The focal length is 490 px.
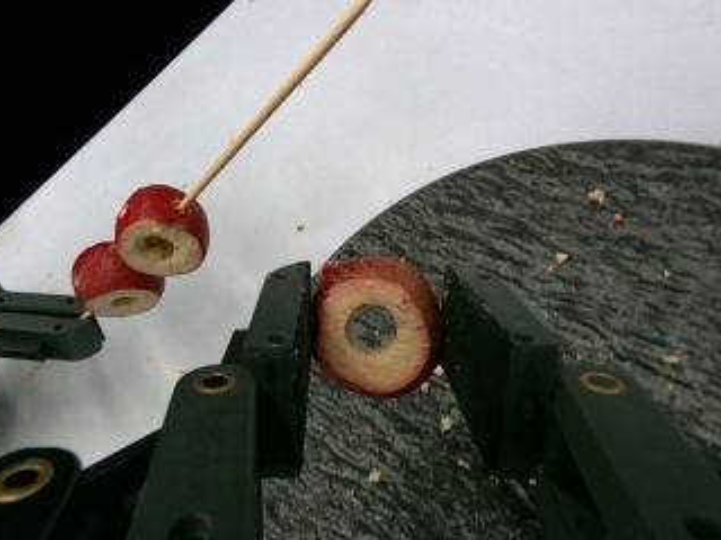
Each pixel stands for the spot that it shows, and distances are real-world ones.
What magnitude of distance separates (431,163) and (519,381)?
17.2cm

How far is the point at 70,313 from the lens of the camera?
19.8cm

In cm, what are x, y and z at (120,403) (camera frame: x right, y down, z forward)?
(-12.1, 6.8, 24.0)

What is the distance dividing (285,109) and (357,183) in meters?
0.094

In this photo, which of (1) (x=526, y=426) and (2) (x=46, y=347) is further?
(2) (x=46, y=347)

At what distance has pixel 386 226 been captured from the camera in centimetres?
19.5

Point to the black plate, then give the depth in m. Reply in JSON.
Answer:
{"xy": [672, 295], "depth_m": 0.149}

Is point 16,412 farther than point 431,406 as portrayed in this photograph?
Yes

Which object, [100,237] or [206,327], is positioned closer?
[206,327]

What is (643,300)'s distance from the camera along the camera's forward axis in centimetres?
15.2

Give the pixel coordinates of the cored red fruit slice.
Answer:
(377, 327)

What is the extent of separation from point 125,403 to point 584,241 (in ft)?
0.718

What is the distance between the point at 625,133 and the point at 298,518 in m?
0.187

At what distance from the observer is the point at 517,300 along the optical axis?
85 mm

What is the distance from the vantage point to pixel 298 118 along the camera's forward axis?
293 mm

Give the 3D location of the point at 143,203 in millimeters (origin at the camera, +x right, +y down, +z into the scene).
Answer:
(-68, -21, 149)

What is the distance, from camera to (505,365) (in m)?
0.074

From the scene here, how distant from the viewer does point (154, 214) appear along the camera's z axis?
0.147 m

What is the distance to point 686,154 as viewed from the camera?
15.8 centimetres
